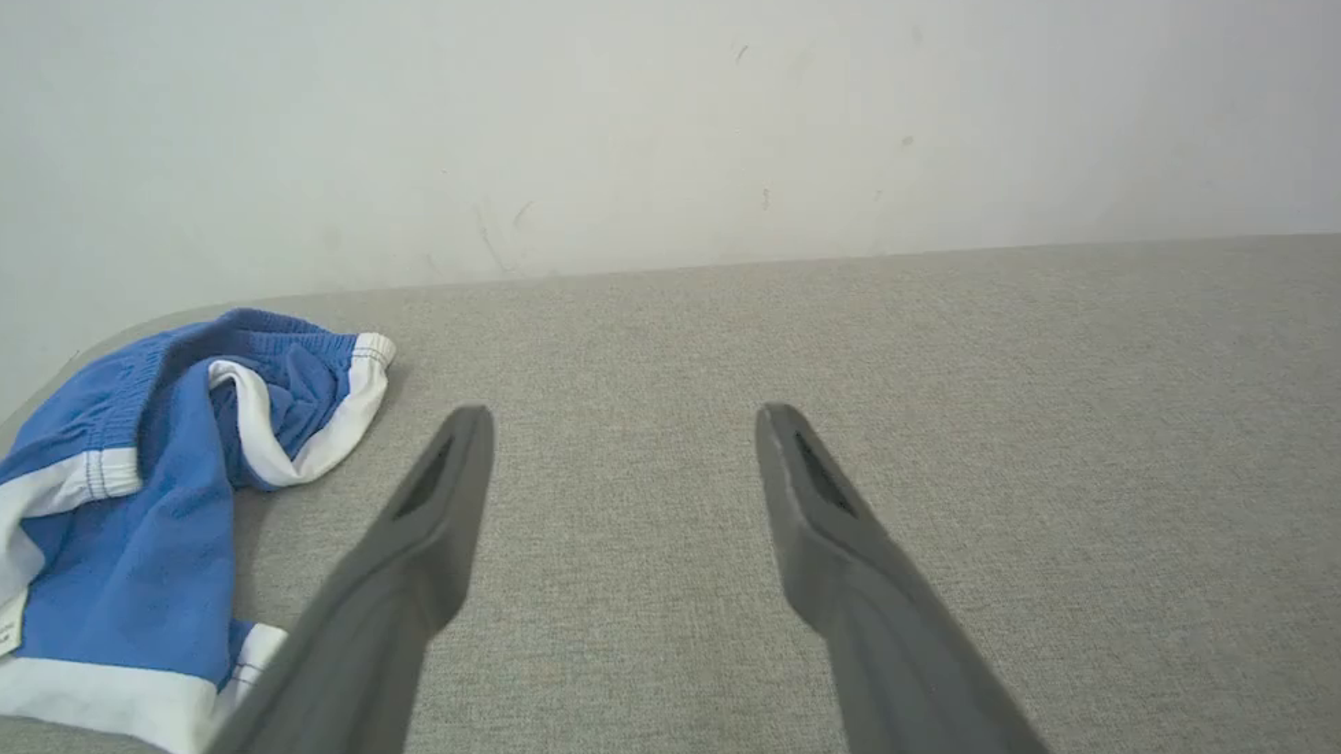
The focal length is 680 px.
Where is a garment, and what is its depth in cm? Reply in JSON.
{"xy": [82, 558], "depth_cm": 26.4}
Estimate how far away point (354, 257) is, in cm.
64.9
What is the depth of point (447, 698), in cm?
23.0
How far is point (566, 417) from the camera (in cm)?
34.0
